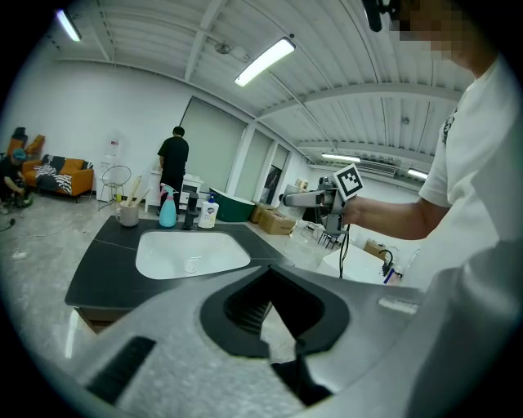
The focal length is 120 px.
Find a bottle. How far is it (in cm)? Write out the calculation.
Pixel: (209, 208)
Edges: (205, 228), (213, 193)
Size in the image = √((213 − 205)² + (228 − 193)²) = 36 px
Physical size ≈ 19.3 cm
Distance from the camera = focal length × physical size ÷ size in the image = 120 × 19.3 ÷ 36 = 64.3 cm
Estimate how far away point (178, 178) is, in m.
1.815
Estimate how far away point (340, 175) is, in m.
0.238
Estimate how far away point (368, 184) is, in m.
3.346
